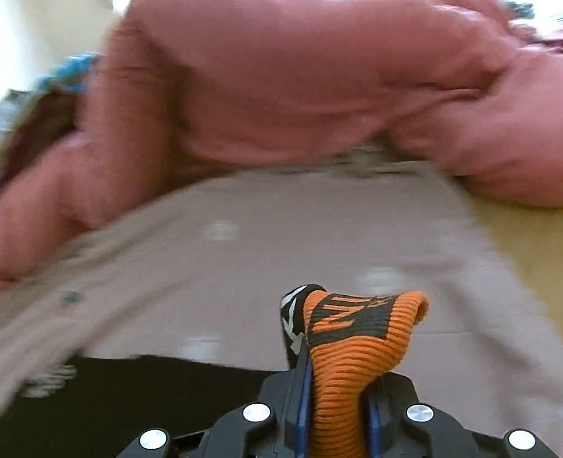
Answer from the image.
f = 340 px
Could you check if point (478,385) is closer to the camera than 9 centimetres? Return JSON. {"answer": false}
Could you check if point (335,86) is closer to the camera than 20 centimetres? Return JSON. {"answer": false}
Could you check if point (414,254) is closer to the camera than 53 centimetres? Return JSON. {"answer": true}
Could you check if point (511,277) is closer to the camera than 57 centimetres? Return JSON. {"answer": true}
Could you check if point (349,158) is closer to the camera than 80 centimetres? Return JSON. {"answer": true}
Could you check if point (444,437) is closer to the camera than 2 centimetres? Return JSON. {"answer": false}
